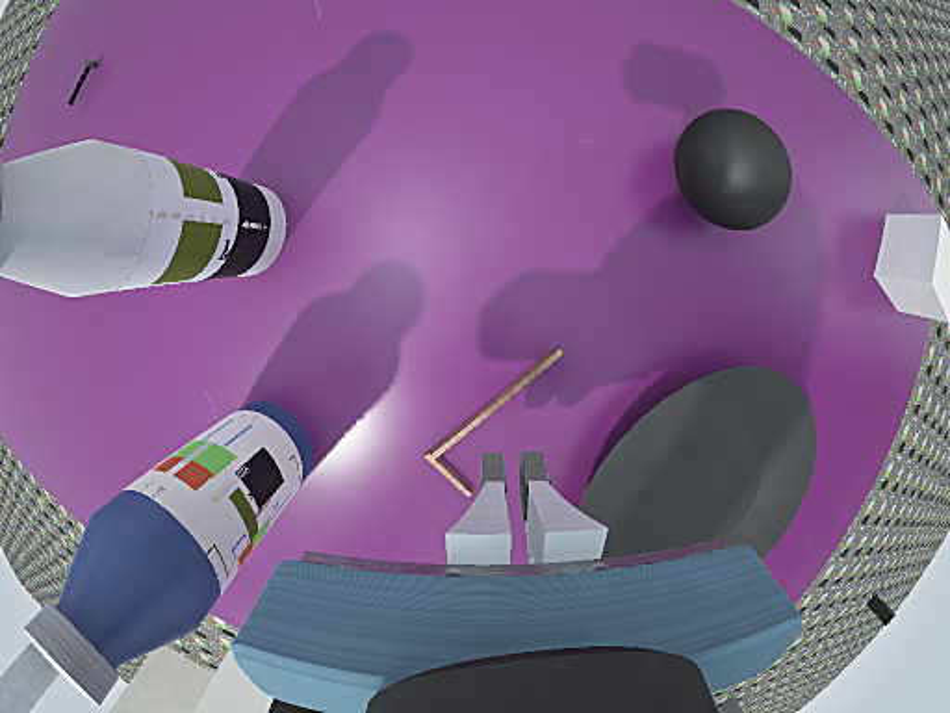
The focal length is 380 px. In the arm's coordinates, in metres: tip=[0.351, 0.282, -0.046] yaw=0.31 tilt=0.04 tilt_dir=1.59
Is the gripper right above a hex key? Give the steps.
Hex key: pixel (485, 414)
Where the gripper would land: (504, 427)
Gap right in the image ≈ -0.010 m
Gap up in the image ≈ 0.008 m
Image right, in the arm's axes = (cos(yaw), sin(yaw)) = (cos(0.31), sin(0.31)) = (0.952, 0.305)
Image up, in the arm's axes = (-sin(yaw), cos(yaw)) = (-0.305, 0.952)
Move = gap right × image right + gap up × image up = -0.010 × (0.952, 0.305) + 0.008 × (-0.305, 0.952) = (-0.012, 0.005) m
Target = tip + move = (0.351, 0.282) + (-0.012, 0.005) = (0.339, 0.287) m
Distance to move = √((-0.012)² + 0.005²) = 0.013 m
Lined up (within 0.02 m)? 0.013 < 0.02, so yes
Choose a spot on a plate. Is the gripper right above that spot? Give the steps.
Plate: pixel (709, 466)
Where the gripper would land: (504, 427)
Gap right in the image ≈ 0.117 m
Gap up in the image ≈ -0.030 m
Image right, in the arm's axes = (cos(yaw), sin(yaw)) = (cos(0.31), sin(0.31)) = (0.952, 0.305)
Image up, in the arm's axes = (-sin(yaw), cos(yaw)) = (-0.305, 0.952)
Move = gap right × image right + gap up × image up = 0.117 × (0.952, 0.305) + (-0.030) × (-0.305, 0.952) = (0.121, 0.007) m
Target = tip + move = (0.351, 0.282) + (0.121, 0.007) = (0.472, 0.289) m
Distance to move = √(0.121² + 0.007²) = 0.121 m
Lined up (within 0.02 m)? 0.121 ≥ 0.02, so no
